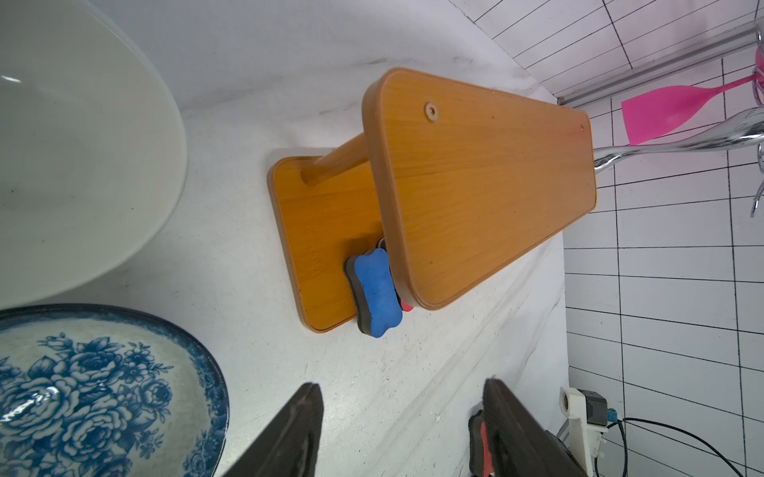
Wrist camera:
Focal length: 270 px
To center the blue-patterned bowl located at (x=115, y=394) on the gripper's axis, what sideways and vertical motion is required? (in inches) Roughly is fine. Left 6 inches and down 2 inches
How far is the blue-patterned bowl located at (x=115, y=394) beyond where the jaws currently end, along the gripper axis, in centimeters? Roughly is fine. About 3 centimeters
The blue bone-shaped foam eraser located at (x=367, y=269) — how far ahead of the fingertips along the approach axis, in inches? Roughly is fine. About 5 inches
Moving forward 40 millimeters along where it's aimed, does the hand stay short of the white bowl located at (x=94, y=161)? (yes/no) Yes
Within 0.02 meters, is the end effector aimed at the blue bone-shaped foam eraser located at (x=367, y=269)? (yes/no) No
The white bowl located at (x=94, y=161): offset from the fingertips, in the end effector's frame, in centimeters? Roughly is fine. Left 16 centimeters, up 6 centimeters and forward 8 centimeters
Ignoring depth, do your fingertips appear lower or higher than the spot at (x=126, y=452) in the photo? Higher
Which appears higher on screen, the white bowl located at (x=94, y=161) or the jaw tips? The white bowl located at (x=94, y=161)
